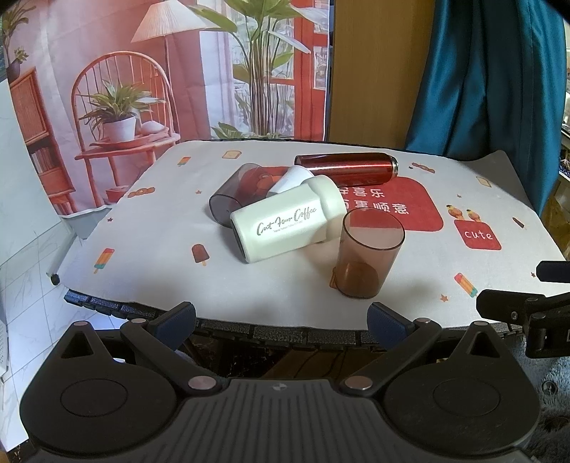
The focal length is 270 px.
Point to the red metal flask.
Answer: (347, 167)
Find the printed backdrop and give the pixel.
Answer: (143, 71)
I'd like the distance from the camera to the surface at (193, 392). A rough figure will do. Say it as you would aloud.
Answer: Fifty-five millimetres
